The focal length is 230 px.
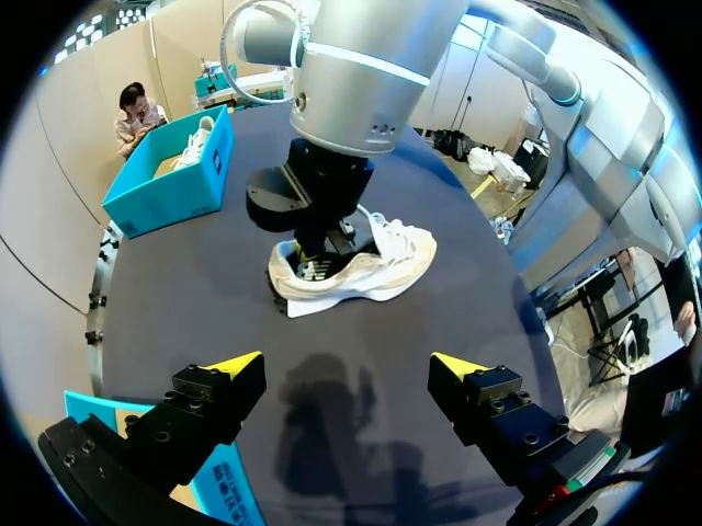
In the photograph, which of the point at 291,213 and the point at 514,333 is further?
the point at 514,333

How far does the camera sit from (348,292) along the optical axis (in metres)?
0.34

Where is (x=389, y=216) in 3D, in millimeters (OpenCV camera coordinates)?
(89, -113, 487)

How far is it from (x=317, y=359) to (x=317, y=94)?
32.8 cm

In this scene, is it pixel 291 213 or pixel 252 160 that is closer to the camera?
pixel 291 213

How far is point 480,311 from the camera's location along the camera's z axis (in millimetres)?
389

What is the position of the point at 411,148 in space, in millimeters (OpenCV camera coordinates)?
(203, -386, 654)

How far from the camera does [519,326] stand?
0.38 meters

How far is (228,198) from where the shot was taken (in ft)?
1.58

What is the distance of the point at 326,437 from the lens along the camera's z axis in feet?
0.88

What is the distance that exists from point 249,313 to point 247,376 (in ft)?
0.98

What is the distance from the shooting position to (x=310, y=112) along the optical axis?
0.13 m

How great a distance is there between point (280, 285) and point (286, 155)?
0.45 metres

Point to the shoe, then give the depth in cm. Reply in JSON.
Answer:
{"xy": [384, 264], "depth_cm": 32.1}

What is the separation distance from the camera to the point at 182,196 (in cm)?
38.6

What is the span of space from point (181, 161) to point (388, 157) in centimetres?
56.5

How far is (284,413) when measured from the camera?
28.2cm

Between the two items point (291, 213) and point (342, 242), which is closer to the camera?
point (291, 213)
